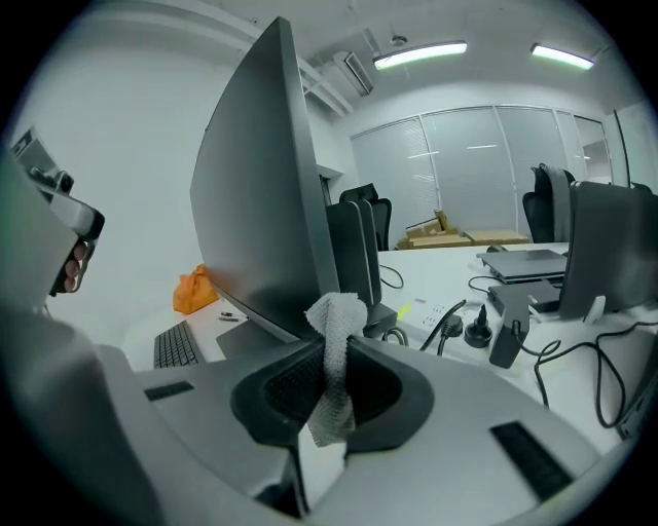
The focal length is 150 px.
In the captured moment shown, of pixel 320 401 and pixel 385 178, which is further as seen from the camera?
pixel 385 178

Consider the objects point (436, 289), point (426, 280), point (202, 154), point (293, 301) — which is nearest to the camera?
point (293, 301)

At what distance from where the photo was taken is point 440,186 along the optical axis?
1897 mm

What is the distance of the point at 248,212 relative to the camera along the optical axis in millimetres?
131

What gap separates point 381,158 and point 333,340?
9.226 ft

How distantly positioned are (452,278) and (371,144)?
2.65 meters

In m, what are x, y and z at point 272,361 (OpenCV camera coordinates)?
(-0.030, 0.051, 0.069)

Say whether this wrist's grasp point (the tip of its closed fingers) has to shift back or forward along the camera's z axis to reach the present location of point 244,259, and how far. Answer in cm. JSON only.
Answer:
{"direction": "forward", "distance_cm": 5.9}

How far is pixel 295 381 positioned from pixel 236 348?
1.033 ft

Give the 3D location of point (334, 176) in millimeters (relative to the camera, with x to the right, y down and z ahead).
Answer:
(49, -1535, 2604)

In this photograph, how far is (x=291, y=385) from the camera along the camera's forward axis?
7.0 centimetres

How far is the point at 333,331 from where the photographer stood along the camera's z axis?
0.296ft

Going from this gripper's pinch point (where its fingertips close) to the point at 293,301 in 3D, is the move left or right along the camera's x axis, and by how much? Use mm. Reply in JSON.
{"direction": "left", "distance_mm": 24}

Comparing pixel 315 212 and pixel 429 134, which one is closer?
pixel 315 212

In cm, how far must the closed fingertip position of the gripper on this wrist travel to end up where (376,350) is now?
4.3

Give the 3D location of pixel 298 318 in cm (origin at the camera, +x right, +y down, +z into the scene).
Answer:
(-2.9, 5.0, 12.8)

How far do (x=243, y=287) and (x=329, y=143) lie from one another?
282.9 centimetres

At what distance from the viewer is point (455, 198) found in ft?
6.03

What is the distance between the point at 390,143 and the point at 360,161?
1.880ft

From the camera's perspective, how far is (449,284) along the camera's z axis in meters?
0.39

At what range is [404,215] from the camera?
91.39 inches

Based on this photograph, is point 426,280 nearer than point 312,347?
No

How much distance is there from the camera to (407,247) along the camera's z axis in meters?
2.17

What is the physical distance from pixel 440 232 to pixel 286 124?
2.40m

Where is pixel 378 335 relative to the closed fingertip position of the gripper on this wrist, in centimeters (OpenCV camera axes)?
(8.8, 7.5, 14.3)

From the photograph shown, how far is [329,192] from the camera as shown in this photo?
2.79 metres

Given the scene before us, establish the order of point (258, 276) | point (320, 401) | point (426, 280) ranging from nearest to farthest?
point (320, 401), point (258, 276), point (426, 280)
